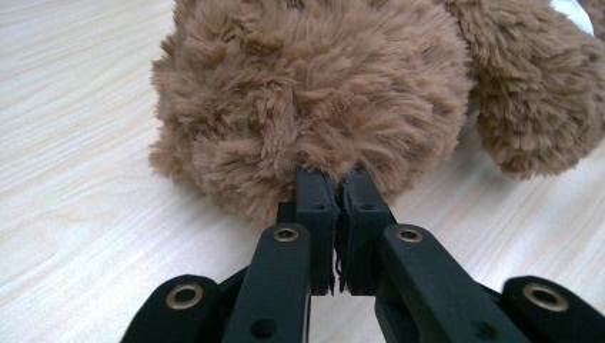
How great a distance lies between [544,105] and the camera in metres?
0.154

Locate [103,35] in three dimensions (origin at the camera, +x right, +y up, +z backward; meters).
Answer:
(-0.182, 0.125, -0.281)

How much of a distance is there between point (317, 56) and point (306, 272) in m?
0.068

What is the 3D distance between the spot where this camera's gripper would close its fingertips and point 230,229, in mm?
83

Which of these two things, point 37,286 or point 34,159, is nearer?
point 37,286

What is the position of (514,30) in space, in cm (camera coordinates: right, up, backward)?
(10.3, 6.9, -15.0)

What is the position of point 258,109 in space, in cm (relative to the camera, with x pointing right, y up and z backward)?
(-1.4, 2.0, -9.9)

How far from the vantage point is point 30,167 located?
19.5 cm

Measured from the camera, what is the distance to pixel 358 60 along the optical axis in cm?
10.0

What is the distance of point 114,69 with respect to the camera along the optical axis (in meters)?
0.253

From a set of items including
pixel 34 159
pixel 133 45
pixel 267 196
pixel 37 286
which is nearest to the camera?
pixel 267 196

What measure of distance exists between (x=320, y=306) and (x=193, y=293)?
0.107 m

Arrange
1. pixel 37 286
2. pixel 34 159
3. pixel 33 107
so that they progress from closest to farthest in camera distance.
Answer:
pixel 37 286 → pixel 34 159 → pixel 33 107

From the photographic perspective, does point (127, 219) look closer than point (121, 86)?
Yes

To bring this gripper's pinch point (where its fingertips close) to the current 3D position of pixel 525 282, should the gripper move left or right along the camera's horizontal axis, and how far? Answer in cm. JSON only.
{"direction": "right", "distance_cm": 3.2}

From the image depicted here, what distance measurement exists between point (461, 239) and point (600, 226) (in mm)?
85

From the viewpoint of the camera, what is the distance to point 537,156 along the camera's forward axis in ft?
0.540

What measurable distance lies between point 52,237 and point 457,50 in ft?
0.723

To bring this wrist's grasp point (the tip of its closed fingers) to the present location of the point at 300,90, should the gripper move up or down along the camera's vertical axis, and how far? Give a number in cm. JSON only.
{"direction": "up", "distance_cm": 3.3}

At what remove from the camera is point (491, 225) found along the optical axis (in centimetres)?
17.9

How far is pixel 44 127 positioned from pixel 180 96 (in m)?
0.167

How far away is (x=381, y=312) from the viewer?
7.5 centimetres

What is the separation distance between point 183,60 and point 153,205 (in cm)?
10.2

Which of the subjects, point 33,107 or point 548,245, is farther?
point 33,107

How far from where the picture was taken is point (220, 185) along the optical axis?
0.116 m

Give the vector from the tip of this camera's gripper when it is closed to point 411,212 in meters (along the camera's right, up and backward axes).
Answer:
(0.055, -0.016, -0.070)

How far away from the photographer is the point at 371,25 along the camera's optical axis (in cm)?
10.3
